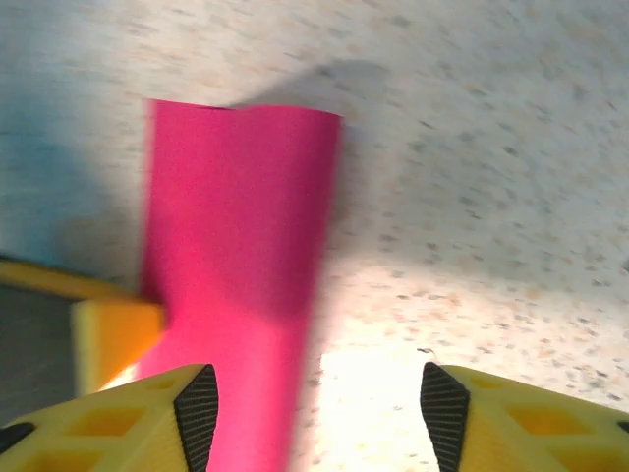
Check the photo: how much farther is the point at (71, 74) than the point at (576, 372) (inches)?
About 1.5 inches.
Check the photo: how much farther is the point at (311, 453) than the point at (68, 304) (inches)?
About 1.2 inches.
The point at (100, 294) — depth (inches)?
About 5.7 inches.
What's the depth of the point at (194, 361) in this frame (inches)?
About 6.4 inches.
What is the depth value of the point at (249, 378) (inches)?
About 6.0 inches.
